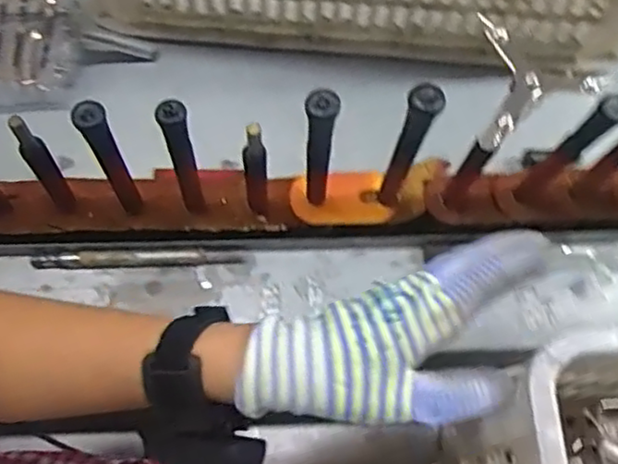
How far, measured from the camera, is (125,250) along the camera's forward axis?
0.548m

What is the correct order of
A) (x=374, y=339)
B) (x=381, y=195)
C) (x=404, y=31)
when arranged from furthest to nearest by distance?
(x=404, y=31) → (x=381, y=195) → (x=374, y=339)

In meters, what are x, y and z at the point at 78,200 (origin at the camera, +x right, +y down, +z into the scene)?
(-0.190, -0.026, 0.549)

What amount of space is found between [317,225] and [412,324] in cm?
23.1

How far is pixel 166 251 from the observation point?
1.811 feet

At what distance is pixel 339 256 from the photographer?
56.7 centimetres

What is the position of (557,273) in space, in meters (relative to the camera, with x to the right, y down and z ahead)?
(0.208, 0.034, 0.576)

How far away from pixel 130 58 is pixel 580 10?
40.7 cm

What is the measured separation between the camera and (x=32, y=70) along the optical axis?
0.585 meters

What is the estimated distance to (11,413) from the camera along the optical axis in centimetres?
38.8

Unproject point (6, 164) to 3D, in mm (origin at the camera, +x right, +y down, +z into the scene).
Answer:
(-297, -66, 653)

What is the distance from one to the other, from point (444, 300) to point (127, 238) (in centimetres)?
29.8

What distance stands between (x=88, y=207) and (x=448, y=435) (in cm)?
40.0

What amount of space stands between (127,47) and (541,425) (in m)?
0.484

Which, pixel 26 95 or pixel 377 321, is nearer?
pixel 377 321

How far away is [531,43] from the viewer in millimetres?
639

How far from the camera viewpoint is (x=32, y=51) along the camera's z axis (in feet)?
1.904

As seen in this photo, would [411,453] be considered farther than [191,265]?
Yes

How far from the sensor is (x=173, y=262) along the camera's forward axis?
0.554 meters

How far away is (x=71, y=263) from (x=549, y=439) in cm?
37.7

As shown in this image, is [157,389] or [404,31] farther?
[404,31]

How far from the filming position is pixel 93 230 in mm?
543

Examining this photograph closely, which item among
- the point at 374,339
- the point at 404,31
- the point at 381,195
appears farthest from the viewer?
the point at 404,31
